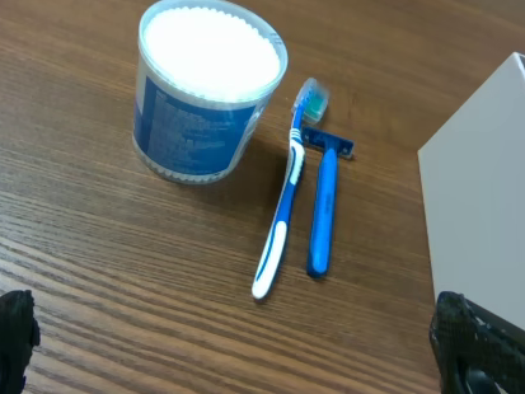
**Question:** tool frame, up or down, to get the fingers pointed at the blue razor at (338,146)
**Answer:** down

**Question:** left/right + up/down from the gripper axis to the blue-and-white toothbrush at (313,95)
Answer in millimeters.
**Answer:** 62 millimeters to the right; 24 millimeters down

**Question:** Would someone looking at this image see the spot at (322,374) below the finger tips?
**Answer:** yes

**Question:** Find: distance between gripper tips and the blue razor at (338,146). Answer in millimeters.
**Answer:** 230 millimeters

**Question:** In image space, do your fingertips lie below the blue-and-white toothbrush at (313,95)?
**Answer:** yes

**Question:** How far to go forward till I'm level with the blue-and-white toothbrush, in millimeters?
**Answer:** 255 millimeters

